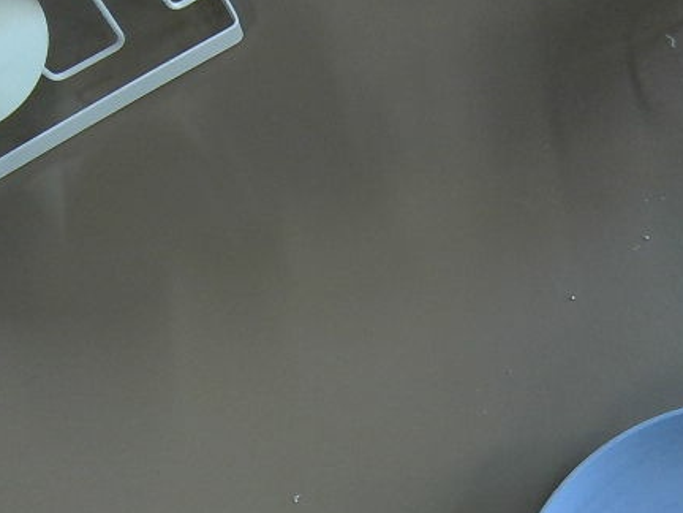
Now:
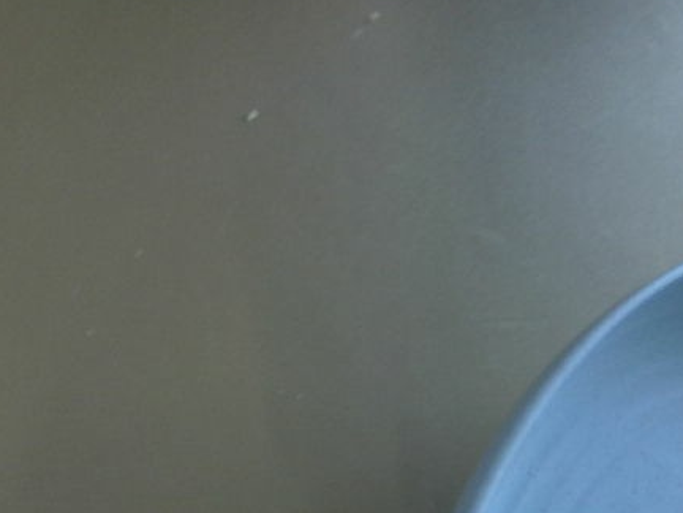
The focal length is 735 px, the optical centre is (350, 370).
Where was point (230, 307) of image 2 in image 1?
[579, 389]
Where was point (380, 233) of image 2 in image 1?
[675, 346]
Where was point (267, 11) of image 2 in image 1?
[607, 219]
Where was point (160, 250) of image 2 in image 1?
[540, 356]
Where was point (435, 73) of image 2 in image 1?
out of view
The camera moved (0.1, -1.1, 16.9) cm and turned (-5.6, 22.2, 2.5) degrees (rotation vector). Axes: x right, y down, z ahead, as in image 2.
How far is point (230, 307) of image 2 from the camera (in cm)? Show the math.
In image 1: (579, 389)
Lens distortion: small
With the camera's turn undone = (579, 389) rotated by (5.6, -22.2, -2.5) degrees = (286, 313)
Shift in x = 286 − 230 = 56 px
Pixels from centre = 286 − 350 = -64 px
Depth = (focal length × move right − pixels from centre × move ahead) / shift = (735 × 0.1 − (-64) × 16.9) / 56 = (73.5 − (-1081.6)) / 56 = 1155.1 / 56 = 20.6 cm
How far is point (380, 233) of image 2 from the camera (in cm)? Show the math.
In image 1: (675, 346)
Lens distortion: small
With the camera's turn undone = (675, 346) rotated by (5.6, -22.2, -2.5) degrees = (370, 271)
Shift in y = 271 − 233 = 38 px
Pixels from centre = 271 − 370 = -99 px
Depth = (focal length × move down − pixels from centre × move ahead) / shift = (735 × (-1.1) − (-99) × 16.9) / 38 = (-808.5 − (-1673.1)) / 38 = 864.6 / 38 = 22.8 cm
